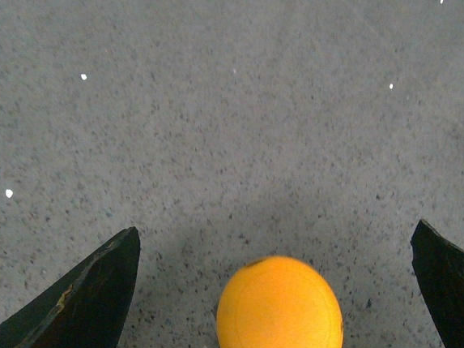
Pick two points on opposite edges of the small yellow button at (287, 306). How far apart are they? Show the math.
Actual size ≈ 3.6 cm
Endpoints: (218, 306), (339, 306)
Apparent size = 339 − 218 = 121 px
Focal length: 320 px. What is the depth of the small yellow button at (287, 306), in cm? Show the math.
Distance from the camera = focal length × actual size / apparent size = 320 × 3.6 / 121 = 9.5 cm
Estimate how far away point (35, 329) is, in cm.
6.1
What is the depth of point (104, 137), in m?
0.21
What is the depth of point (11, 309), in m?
0.15
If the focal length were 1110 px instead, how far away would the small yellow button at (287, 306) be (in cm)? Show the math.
Distance from the camera = focal length × actual size / apparent size = 1110 × 3.6 / 121 = 33.0 cm
